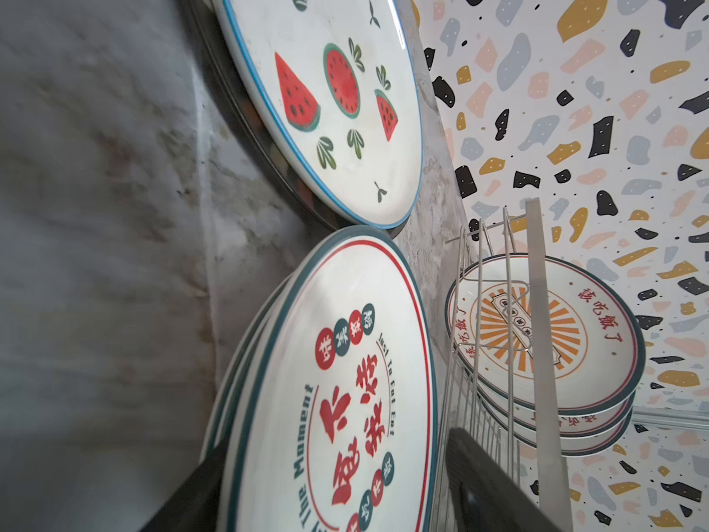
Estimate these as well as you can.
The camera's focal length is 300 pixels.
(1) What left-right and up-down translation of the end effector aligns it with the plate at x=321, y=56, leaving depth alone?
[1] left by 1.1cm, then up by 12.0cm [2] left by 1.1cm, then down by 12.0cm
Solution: 1
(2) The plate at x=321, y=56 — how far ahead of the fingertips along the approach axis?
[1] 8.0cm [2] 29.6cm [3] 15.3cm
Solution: 3
